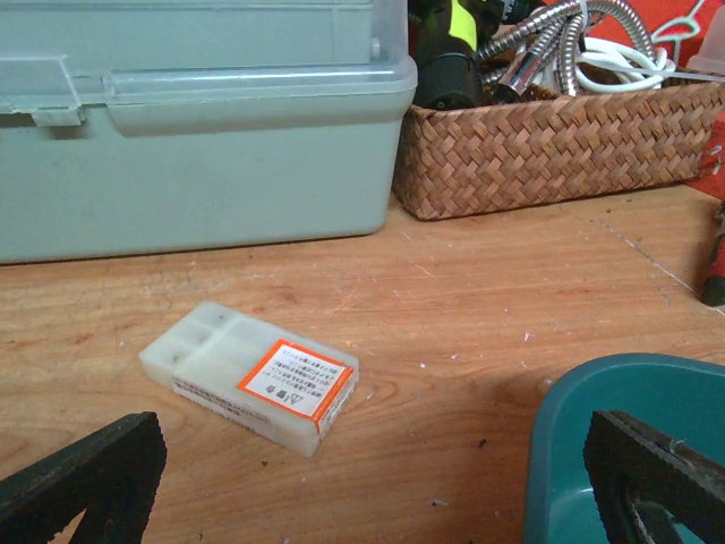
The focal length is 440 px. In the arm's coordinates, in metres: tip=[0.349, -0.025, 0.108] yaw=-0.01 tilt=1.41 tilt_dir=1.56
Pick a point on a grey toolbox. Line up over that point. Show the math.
Grey toolbox: pixel (194, 126)
Spot straight below the gripper: below the image
Offset right in the image ≈ -0.098 m
Offset up in the image ≈ 0.186 m
Image right, in the arm's axes = (cos(yaw), sin(yaw)) = (cos(-0.01), sin(-0.01)) = (1.000, -0.010)
Image up, in the arm's axes = (-sin(yaw), cos(yaw)) = (0.010, 1.000)
Move = offset right * image right + offset up * image up = -0.098 * (1.000, -0.010) + 0.186 * (0.010, 1.000) = (-0.096, 0.187) m
Target = tip + move = (0.349, -0.025) + (-0.096, 0.187) = (0.253, 0.162) m
Distance to move = sqrt((-0.096)^2 + 0.187^2) = 0.210 m
Lined up before moving (within 0.02 m)? 0.210 >= 0.02, so no
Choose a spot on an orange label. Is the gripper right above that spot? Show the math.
Orange label: pixel (255, 375)
Spot straight below the gripper: below the image
Offset right in the image ≈ -0.054 m
Offset up in the image ≈ 0.081 m
Image right, in the arm's axes = (cos(yaw), sin(yaw)) = (cos(-0.01), sin(-0.01)) = (1.000, -0.010)
Image up, in the arm's axes = (-sin(yaw), cos(yaw)) = (0.010, 1.000)
Move = offset right * image right + offset up * image up = -0.054 * (1.000, -0.010) + 0.081 * (0.010, 1.000) = (-0.053, 0.082) m
Target = tip + move = (0.349, -0.025) + (-0.053, 0.082) = (0.296, 0.057) m
Distance to move = sqrt((-0.053)^2 + 0.082^2) = 0.098 m
Lined up (within 0.02 m)? 0.098 >= 0.02, so no
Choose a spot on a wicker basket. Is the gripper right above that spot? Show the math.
Wicker basket: pixel (544, 149)
Spot straight below the gripper: below the image
Offset right in the image ≈ 0.125 m
Offset up in the image ≈ 0.259 m
Image right, in the arm's axes = (cos(yaw), sin(yaw)) = (cos(-0.01), sin(-0.01)) = (1.000, -0.010)
Image up, in the arm's axes = (-sin(yaw), cos(yaw)) = (0.010, 1.000)
Move = offset right * image right + offset up * image up = 0.125 * (1.000, -0.010) + 0.259 * (0.010, 1.000) = (0.128, 0.258) m
Target = tip + move = (0.349, -0.025) + (0.128, 0.258) = (0.477, 0.233) m
Distance to move = sqrt(0.128^2 + 0.258^2) = 0.288 m
Lined up (within 0.02 m)? 0.288 >= 0.02, so no
